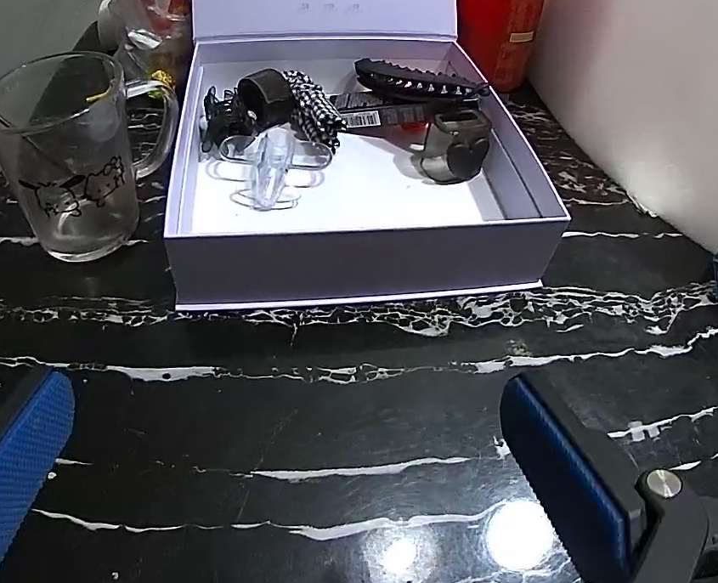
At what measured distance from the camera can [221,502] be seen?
223 millimetres

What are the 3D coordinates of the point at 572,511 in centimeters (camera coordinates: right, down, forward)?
(4.0, 4.1, 8.5)

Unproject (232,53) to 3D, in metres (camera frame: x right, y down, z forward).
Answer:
(-0.100, -0.193, 0.384)

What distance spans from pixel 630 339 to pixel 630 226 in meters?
0.11

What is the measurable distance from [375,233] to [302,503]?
136mm

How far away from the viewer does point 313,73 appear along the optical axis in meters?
0.41

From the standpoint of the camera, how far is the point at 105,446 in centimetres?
23.0

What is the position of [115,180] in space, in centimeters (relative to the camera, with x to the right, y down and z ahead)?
(-13.7, -6.1, 26.6)

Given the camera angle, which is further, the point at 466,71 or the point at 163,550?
the point at 466,71

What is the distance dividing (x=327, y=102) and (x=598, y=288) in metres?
0.24

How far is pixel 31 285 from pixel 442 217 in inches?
10.82

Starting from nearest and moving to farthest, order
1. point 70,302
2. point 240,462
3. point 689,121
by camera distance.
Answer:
point 240,462 < point 70,302 < point 689,121

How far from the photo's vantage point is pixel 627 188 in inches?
15.44

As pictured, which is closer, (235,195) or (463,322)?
(463,322)

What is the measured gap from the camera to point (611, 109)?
14.88 inches

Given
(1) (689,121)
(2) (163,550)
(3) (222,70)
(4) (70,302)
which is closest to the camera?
(2) (163,550)

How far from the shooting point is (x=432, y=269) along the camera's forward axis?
0.961ft

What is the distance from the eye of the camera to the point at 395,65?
41.8 centimetres

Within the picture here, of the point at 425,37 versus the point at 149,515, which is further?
the point at 425,37

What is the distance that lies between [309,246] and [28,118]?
7.45 inches

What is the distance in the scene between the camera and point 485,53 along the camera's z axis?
43.1cm

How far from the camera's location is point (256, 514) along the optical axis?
222 millimetres

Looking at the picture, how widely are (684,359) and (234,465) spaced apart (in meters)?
0.28
